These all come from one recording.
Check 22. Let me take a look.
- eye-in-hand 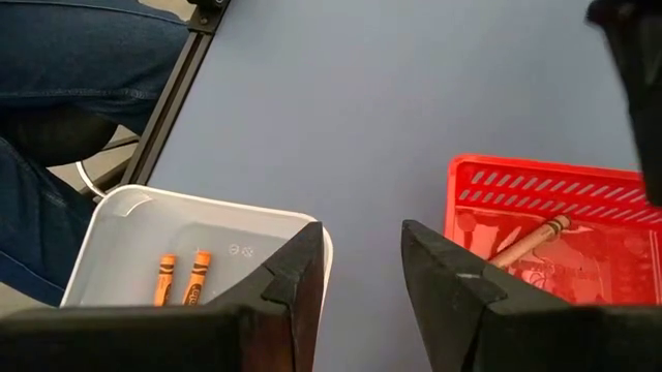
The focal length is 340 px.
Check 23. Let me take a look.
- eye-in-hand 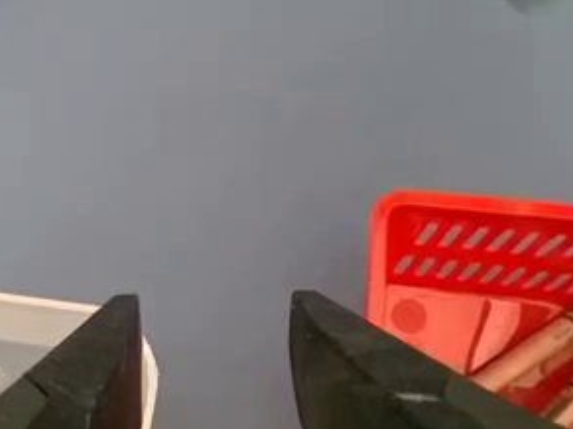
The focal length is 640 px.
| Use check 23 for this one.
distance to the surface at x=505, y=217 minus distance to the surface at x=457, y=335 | -0.041 meters. |
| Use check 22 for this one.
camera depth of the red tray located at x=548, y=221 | 0.209 meters. |
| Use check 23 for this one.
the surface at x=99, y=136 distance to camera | 0.244 meters. |
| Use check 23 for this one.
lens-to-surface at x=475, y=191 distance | 0.253 meters. |
